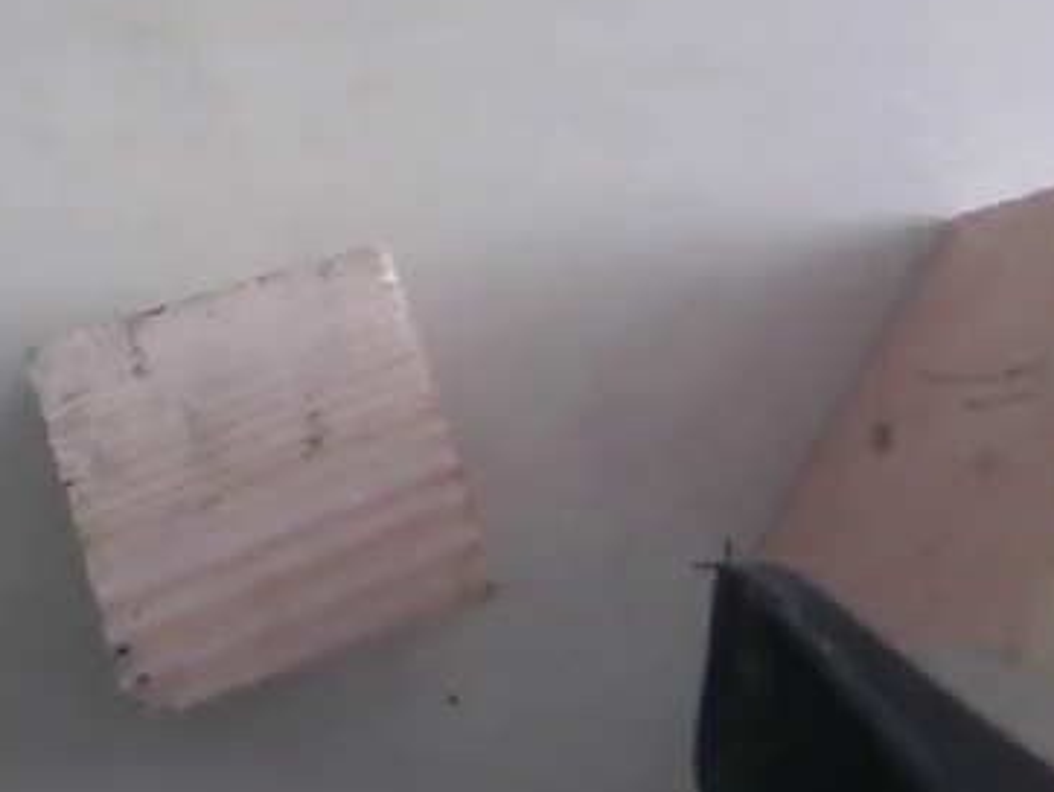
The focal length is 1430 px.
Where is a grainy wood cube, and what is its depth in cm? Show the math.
Pixel: (272, 508)
Edge pixels: (80, 536), (444, 421)
Size in the image = √((444 - 80)² + (536 - 421)²) = 382 px
Real size ≈ 4.9 cm
Distance = focal length × real size / size in the image = 1430 × 4.9 / 382 = 18.3 cm
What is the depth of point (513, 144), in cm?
24.7
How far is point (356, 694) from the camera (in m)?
0.232
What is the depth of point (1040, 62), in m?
0.263
